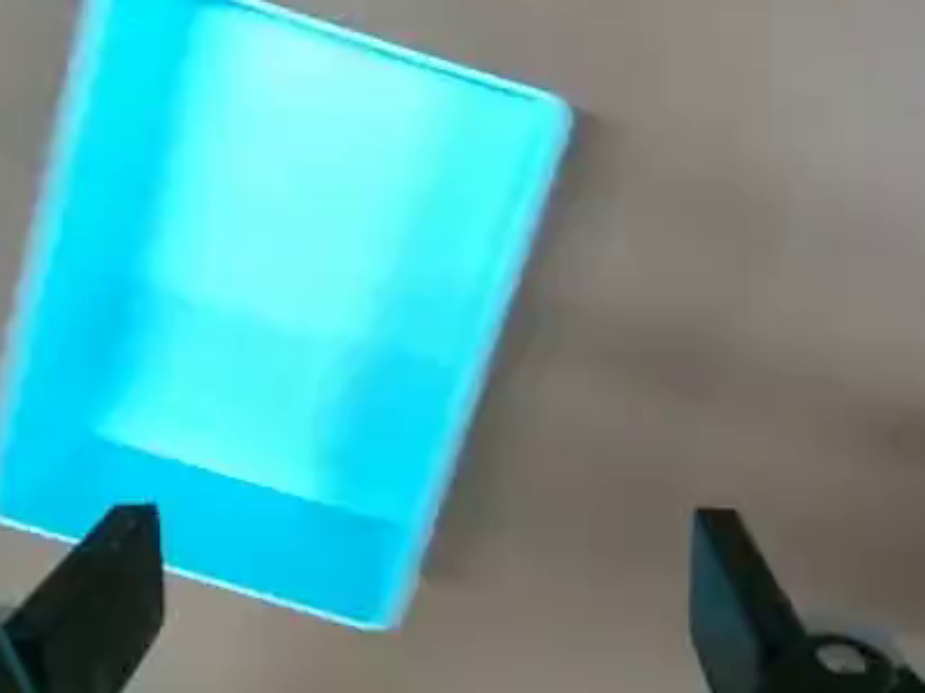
TCP to the blue tray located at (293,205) along tool axis (mm): 412
fingertip centering move for the blue tray (mm; use signs: + is right and down): (-115, -15)
